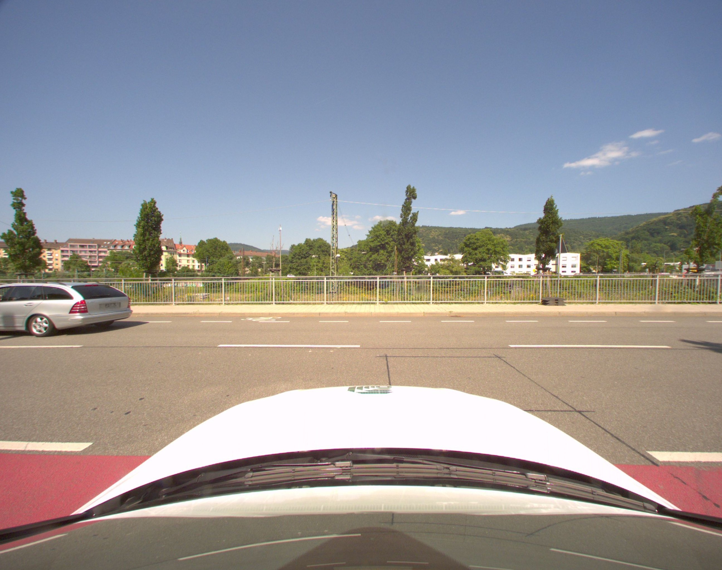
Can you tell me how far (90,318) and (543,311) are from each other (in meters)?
14.1

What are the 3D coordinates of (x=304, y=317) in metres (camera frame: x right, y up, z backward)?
(-2.08, -1.15, -9.15)

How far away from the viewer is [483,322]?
792cm

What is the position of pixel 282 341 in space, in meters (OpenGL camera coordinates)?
(-1.75, -1.22, -5.69)

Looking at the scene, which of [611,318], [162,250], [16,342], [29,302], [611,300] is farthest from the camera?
[162,250]

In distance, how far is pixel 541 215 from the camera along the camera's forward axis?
1386 cm

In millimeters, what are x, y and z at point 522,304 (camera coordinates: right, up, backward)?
(6480, -858, -11218)

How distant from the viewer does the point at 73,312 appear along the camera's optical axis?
268 inches

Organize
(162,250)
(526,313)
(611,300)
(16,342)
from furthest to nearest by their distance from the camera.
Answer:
(162,250)
(611,300)
(526,313)
(16,342)

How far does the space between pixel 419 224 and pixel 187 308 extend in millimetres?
11297

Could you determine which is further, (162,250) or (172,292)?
(162,250)

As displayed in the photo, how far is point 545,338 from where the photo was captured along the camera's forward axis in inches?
229

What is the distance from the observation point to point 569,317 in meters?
8.81

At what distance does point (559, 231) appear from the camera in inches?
514

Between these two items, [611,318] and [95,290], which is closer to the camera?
[95,290]

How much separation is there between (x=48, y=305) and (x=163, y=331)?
9.69 feet

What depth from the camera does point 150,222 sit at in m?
14.7

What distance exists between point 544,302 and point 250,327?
459 inches

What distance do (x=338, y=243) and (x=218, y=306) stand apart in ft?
56.2

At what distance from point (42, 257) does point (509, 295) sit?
86.0 feet

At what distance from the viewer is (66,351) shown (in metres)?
5.11

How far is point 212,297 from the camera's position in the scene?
13.4 metres

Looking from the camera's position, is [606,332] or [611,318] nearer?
[606,332]
